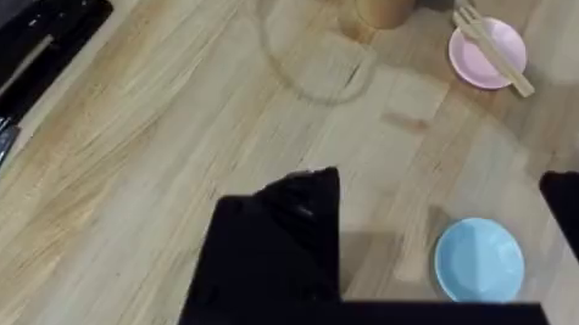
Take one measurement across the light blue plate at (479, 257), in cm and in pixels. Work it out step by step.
Real size ~ 7.9 cm
Opposite edges: (434, 258), (523, 261)
Size in the image = sqrt((523 - 434)**2 + (261 - 258)**2) = 89 px
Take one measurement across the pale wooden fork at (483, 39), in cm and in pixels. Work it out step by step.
Real size ~ 11.3 cm
Opposite edges: (460, 7), (525, 97)
Size in the image = sqrt((525 - 460)**2 + (97 - 7)**2) = 111 px
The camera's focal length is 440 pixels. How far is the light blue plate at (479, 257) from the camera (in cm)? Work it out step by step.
Depth = focal length * real size / size in the image = 440 * 7.9 / 89 = 39.1 cm
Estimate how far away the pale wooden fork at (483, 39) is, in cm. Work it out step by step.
Depth = focal length * real size / size in the image = 440 * 11.3 / 111 = 44.8 cm
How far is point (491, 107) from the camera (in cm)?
44.2
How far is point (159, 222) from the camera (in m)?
0.392
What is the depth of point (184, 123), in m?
0.419
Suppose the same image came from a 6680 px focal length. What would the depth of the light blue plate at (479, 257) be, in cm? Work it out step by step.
Depth = focal length * real size / size in the image = 6680 * 7.9 / 89 = 592.9 cm
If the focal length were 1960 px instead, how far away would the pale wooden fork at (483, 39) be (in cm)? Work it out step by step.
Depth = focal length * real size / size in the image = 1960 * 11.3 / 111 = 199.5 cm
